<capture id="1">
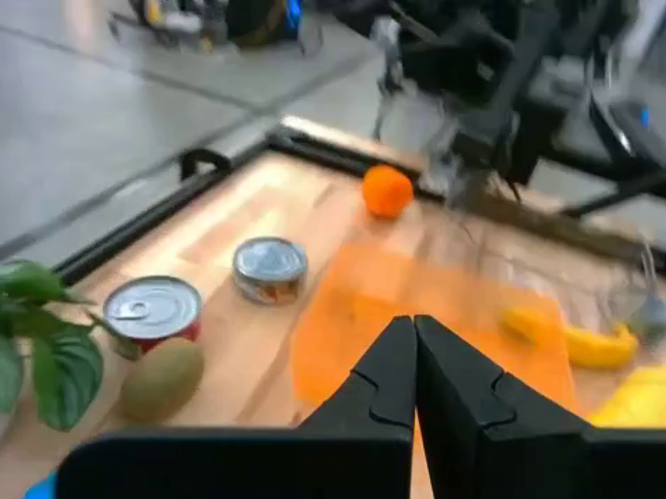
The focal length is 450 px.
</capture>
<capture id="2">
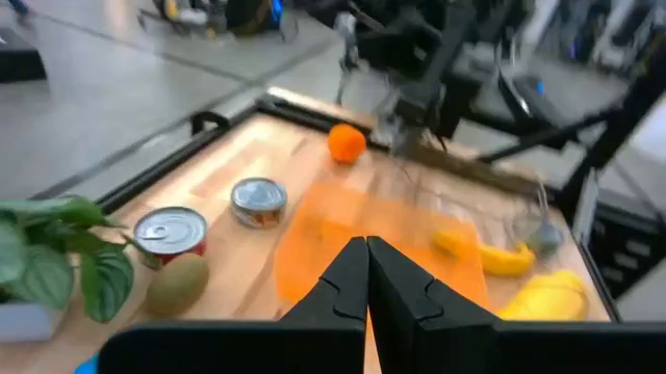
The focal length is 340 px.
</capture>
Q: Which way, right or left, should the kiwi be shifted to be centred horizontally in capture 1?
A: right
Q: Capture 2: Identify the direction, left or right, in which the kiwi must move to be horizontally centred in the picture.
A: right
